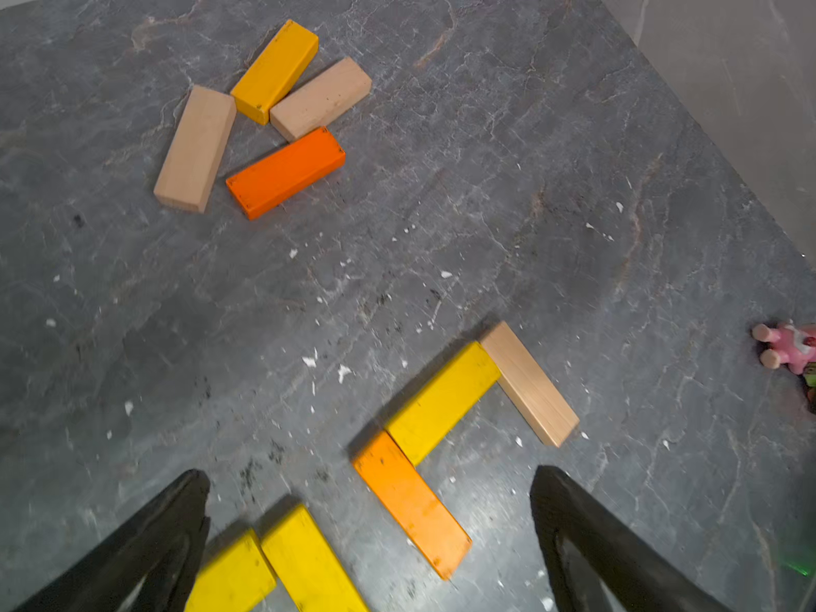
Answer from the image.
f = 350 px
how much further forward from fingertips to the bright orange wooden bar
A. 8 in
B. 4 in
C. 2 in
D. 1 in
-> A.
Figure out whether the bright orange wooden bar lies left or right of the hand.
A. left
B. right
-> A.
